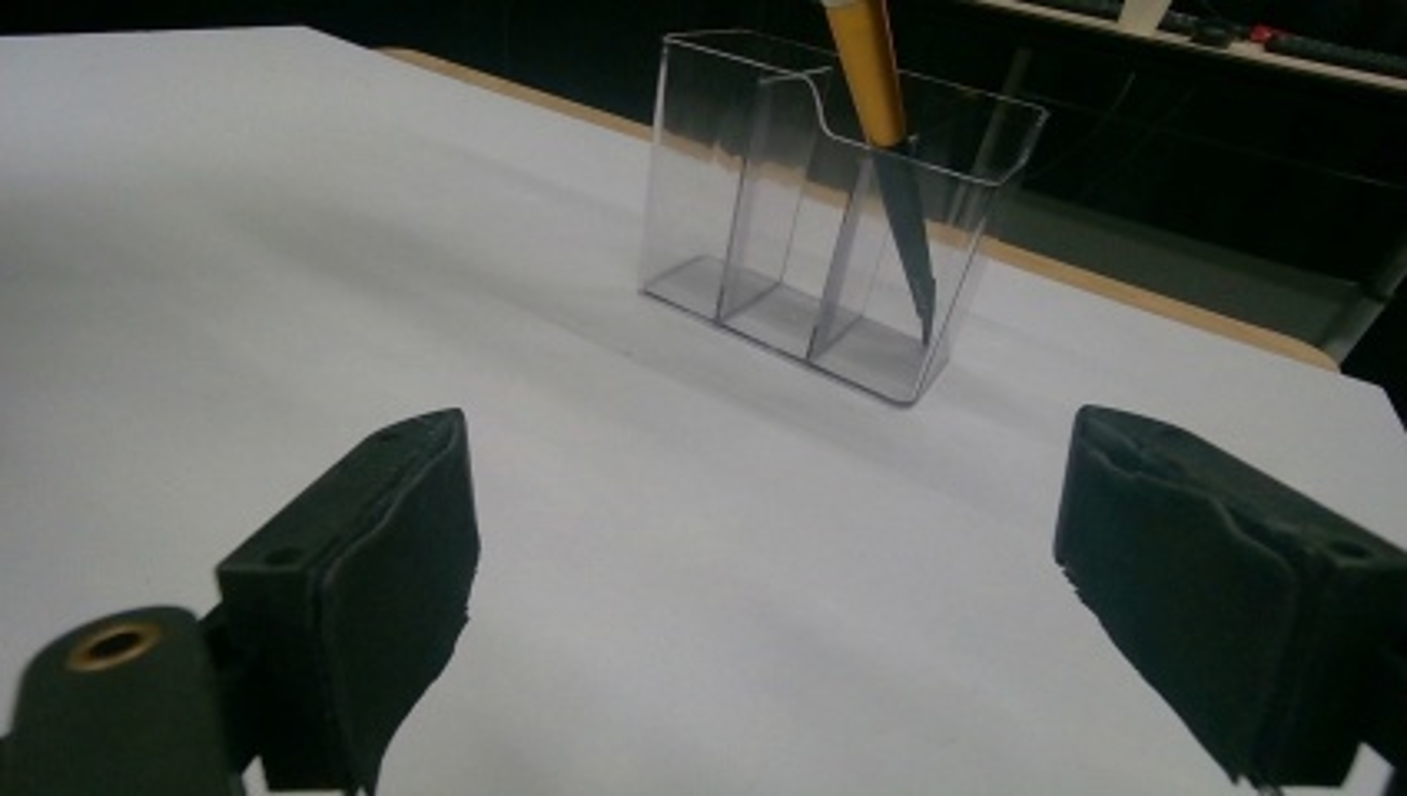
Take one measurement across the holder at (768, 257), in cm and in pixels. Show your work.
True size ≈ 12.6 cm
Edge pixels: (655, 127), (977, 259)
Size in pixels = √((977 - 655)² + (259 - 127)²) = 348 px
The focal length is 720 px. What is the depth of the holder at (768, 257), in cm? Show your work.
Distance = focal length · true size / size in pixels = 720 · 12.6 / 348 = 26.1 cm
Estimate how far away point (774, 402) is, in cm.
26.1
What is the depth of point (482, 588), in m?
0.175
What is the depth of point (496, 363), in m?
0.254
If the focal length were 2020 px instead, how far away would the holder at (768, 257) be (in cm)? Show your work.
Distance = focal length · true size / size in pixels = 2020 · 12.6 / 348 = 73.1 cm
